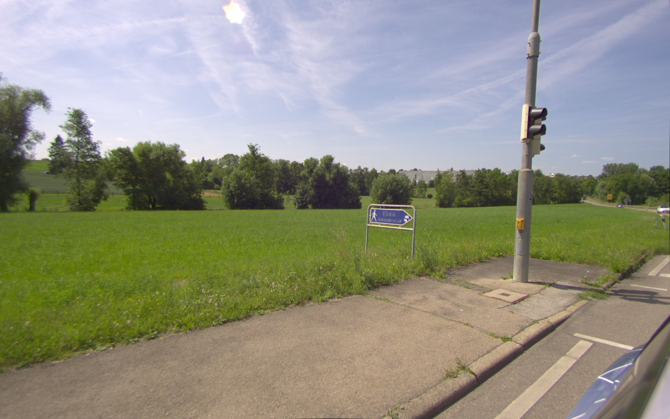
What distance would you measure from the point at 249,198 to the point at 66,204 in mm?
30766

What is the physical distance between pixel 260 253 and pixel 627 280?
29.1 feet

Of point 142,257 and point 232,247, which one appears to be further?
point 232,247

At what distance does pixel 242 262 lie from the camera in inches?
342

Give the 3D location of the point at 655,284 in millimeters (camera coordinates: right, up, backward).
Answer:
(6299, -1464, -6722)

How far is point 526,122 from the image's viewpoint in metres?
6.00

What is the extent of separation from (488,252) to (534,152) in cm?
303

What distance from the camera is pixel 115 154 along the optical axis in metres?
56.7

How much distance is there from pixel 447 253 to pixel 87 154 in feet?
205

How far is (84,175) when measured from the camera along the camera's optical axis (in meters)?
53.9

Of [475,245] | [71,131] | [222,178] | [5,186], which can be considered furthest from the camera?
[222,178]

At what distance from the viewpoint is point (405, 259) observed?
286 inches

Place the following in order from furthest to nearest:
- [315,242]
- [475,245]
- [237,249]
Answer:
[315,242] > [237,249] > [475,245]

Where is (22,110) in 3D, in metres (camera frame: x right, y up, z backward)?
(-45.21, 13.37, -50.76)

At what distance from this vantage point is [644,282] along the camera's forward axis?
267 inches

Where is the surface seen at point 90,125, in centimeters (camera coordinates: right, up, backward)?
(-3940, 1264, -5694)

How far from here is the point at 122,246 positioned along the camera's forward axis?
11.4 metres

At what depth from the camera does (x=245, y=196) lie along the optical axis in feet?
235

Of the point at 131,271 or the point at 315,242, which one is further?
the point at 315,242

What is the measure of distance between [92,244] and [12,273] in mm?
5677

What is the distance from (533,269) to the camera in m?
7.36

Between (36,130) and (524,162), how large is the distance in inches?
2622

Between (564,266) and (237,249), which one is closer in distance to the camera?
(564,266)
